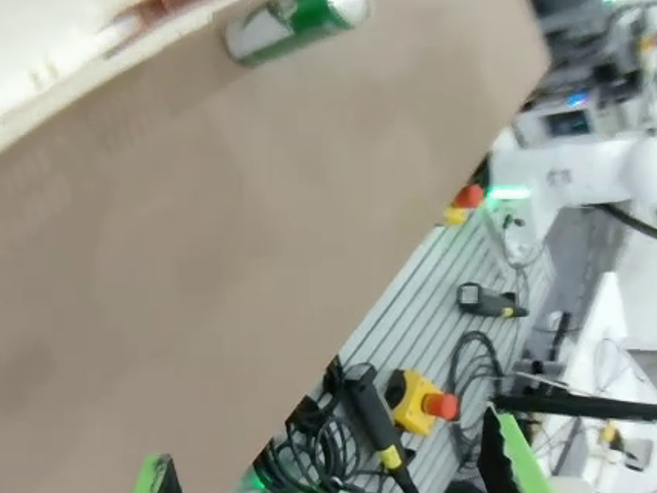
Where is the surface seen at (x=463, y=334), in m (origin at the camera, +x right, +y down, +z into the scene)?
(0.245, 0.157, 0.980)

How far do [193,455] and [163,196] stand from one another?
0.217 metres

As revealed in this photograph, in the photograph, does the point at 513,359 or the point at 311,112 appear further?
the point at 513,359

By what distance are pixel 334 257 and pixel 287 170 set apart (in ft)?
0.339

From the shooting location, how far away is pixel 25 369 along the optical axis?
342 mm

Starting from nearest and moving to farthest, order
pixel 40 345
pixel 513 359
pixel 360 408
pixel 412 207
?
pixel 40 345 → pixel 412 207 → pixel 360 408 → pixel 513 359

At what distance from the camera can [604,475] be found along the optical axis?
126.1cm

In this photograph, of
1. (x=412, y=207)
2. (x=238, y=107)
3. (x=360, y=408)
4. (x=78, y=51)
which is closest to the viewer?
(x=78, y=51)

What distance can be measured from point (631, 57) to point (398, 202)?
2.203m

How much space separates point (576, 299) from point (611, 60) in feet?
5.196

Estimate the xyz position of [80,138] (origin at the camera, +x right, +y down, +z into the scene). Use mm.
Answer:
(-182, -83, 379)

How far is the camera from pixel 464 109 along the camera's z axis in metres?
0.767

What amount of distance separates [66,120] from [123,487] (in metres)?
0.287

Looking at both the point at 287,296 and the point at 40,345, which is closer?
the point at 40,345

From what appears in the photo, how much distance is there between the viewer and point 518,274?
44.86 inches

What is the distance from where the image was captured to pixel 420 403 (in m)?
0.797

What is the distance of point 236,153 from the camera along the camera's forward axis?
482mm

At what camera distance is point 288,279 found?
20.39 inches

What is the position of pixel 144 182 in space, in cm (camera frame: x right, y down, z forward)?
(-14.3, -5.1, 41.7)

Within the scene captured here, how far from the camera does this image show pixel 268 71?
0.510 m

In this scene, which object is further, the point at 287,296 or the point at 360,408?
the point at 360,408

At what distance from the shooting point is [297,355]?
0.523 m

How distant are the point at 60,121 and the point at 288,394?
317mm
